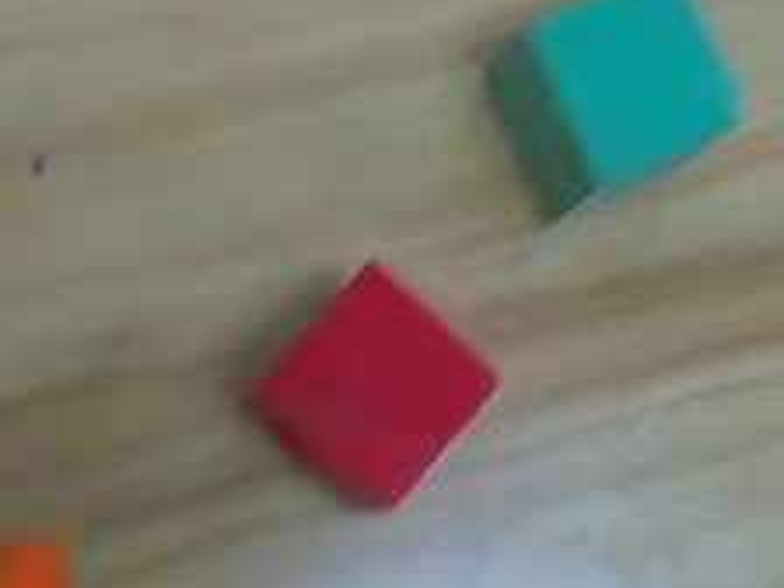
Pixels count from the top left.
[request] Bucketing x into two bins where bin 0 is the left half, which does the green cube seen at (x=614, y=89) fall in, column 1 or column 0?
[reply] Column 1
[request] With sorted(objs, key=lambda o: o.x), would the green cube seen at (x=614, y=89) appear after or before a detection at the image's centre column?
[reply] After
